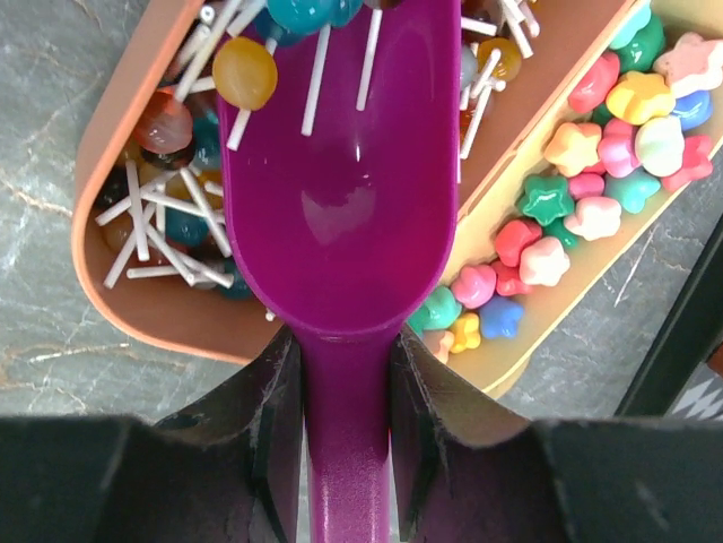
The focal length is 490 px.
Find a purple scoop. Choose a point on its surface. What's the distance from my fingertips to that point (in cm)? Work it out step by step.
Where the fingertips would meet: pixel (348, 328), depth ≈ 15.0 cm
Purple scoop: pixel (340, 195), depth ≈ 14.5 cm
Forward = object depth - fingertip depth = 14.5 - 15.0 = -0.5 cm
Right of the fingertips ≈ -0.2 cm
Down from the fingertips ≈ -4.0 cm
Distance = √(forward² + right² + down²) = √((-0.5)² + (-0.2)² + (-4.0)²) = 4.0 cm
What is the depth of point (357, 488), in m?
0.126
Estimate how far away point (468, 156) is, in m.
0.162
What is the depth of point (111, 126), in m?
0.105
